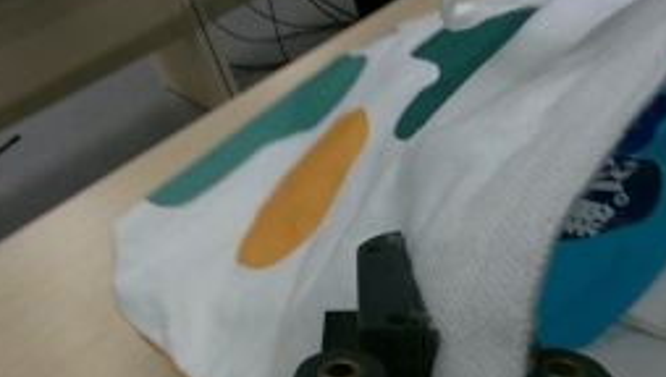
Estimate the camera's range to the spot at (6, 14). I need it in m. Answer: 1.38 m
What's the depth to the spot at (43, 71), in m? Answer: 1.47 m
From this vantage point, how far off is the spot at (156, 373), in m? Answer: 0.33 m
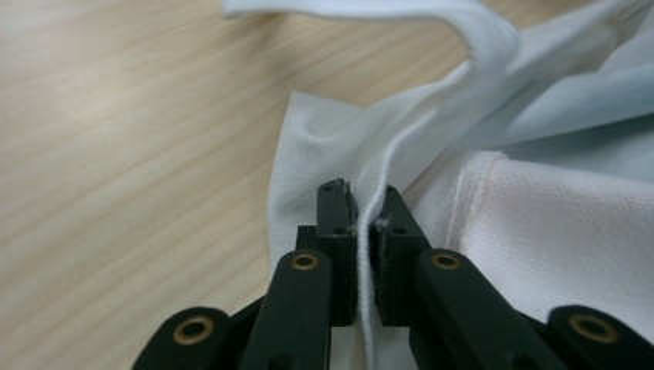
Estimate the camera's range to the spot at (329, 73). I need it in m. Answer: 0.18 m
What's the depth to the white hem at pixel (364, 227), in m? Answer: 0.09 m
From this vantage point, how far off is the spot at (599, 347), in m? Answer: 0.05 m
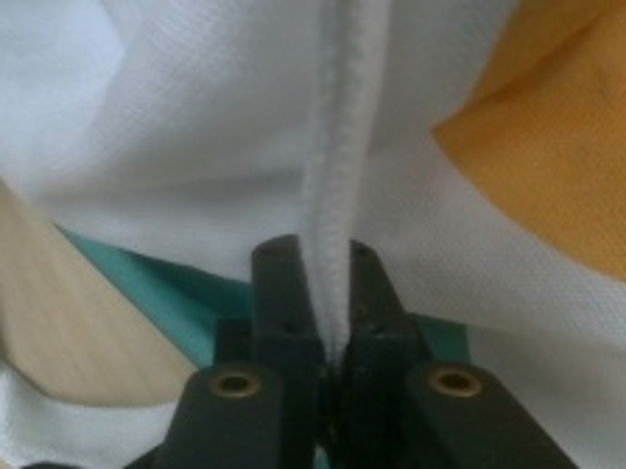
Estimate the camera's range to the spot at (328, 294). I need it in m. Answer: 0.09 m
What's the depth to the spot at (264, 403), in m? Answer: 0.07 m
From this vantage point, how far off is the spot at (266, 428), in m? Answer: 0.06 m
